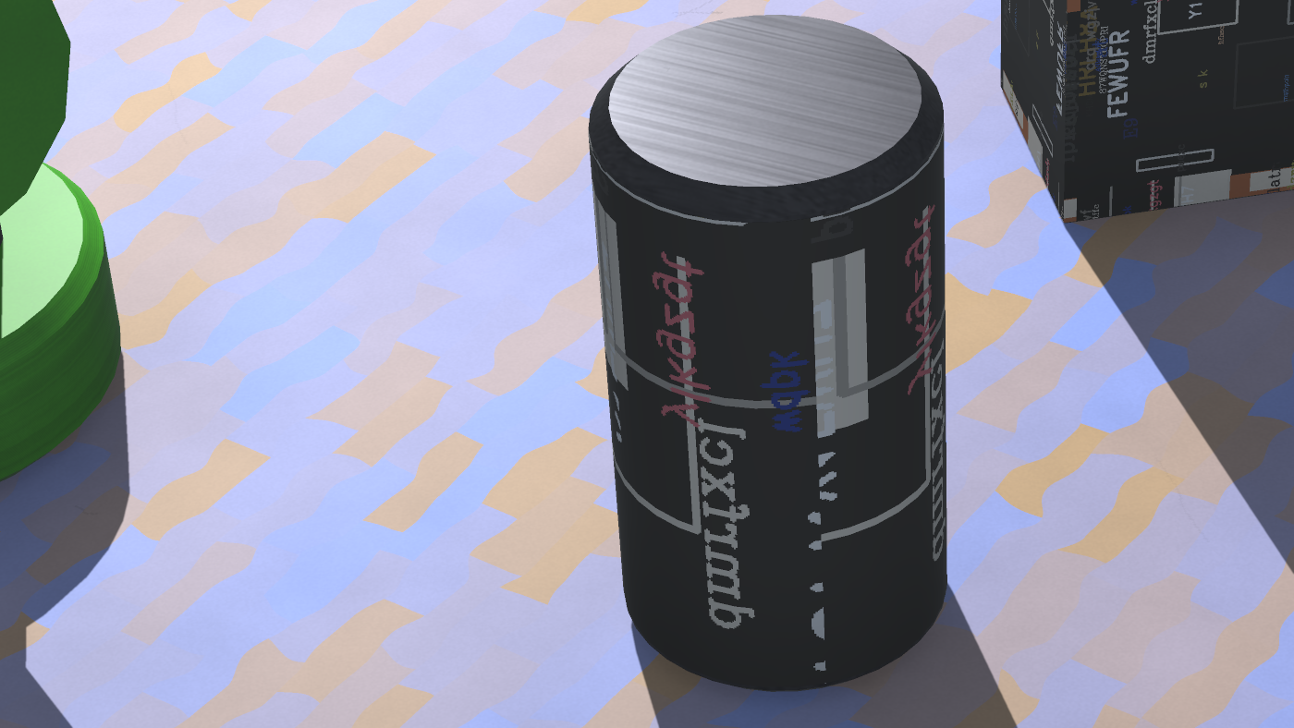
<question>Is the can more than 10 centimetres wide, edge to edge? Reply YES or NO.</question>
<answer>NO</answer>
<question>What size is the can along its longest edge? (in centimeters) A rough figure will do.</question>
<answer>13</answer>
